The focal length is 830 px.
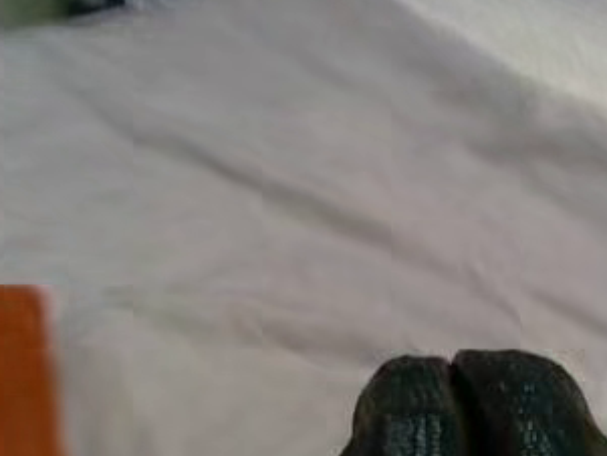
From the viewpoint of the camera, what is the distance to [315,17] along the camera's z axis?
3.278ft

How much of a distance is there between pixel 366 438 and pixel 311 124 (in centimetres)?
72.6

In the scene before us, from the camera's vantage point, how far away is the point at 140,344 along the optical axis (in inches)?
21.18

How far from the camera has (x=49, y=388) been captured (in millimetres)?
425

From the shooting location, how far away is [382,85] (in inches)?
33.62

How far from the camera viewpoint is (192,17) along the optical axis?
1.014 m

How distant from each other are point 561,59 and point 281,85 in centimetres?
33.9

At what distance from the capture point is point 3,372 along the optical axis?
416 millimetres

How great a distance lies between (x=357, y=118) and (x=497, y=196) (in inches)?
7.16

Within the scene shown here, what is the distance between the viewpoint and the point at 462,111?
2.623 feet

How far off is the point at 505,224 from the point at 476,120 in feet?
0.568

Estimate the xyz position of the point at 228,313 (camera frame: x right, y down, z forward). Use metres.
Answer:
(-0.050, 0.059, 0.559)

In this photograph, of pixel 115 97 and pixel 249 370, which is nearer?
pixel 249 370

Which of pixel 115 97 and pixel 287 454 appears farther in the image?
pixel 115 97

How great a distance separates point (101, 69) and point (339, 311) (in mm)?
482

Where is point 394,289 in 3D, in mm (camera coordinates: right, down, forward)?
(64, 44, 572)

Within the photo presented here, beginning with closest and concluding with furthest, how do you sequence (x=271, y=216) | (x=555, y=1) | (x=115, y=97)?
(x=271, y=216) → (x=115, y=97) → (x=555, y=1)

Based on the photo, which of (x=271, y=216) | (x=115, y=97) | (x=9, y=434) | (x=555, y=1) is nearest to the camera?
(x=9, y=434)

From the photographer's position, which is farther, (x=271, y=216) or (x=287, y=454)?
(x=271, y=216)

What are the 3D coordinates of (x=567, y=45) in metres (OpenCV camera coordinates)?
(0.319, -0.220, 0.983)

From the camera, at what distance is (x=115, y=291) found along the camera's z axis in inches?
22.94

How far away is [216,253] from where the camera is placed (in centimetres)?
61.9

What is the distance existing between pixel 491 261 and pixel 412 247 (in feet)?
0.198
